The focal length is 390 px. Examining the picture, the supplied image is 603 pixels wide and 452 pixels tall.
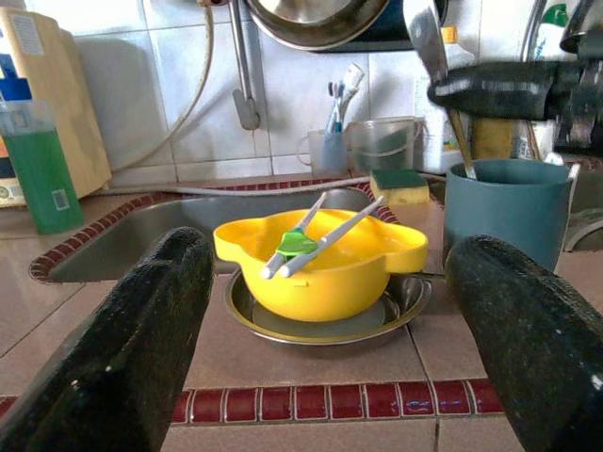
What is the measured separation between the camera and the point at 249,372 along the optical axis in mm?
237

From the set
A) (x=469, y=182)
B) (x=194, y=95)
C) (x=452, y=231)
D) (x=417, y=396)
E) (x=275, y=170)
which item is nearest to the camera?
(x=417, y=396)

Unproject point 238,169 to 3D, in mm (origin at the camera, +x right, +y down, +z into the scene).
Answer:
(-124, -111, 747)

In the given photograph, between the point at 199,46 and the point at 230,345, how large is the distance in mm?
589

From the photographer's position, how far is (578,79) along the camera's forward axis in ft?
0.618

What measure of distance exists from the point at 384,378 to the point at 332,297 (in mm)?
57

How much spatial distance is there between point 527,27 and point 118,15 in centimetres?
70.5

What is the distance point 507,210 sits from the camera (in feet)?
0.793

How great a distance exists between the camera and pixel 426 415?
20.7cm

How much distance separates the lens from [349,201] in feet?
2.129

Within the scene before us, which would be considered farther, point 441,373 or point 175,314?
point 441,373

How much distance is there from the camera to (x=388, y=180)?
0.539 metres

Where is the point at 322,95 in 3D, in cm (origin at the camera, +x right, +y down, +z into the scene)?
(3.9, -24.0, 69.9)

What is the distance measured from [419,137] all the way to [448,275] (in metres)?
0.593

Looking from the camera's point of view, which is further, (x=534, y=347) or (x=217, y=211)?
(x=217, y=211)

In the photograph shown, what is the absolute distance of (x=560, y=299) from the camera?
6.9 centimetres

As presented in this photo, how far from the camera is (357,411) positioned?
0.210 metres
